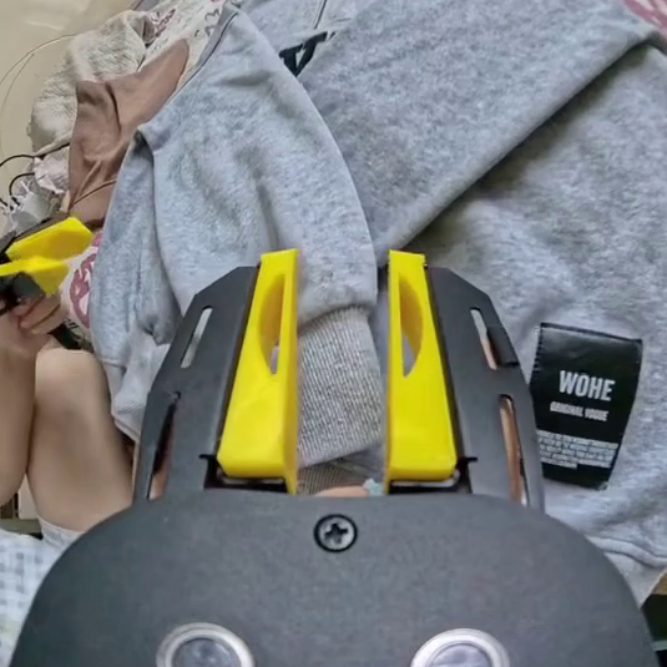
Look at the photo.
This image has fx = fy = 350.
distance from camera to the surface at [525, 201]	18.1 cm
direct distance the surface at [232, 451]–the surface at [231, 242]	21.9 cm
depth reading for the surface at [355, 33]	25.8 cm
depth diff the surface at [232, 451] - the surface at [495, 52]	-12.4 cm
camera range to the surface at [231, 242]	25.7 cm
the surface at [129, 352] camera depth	36.4 cm
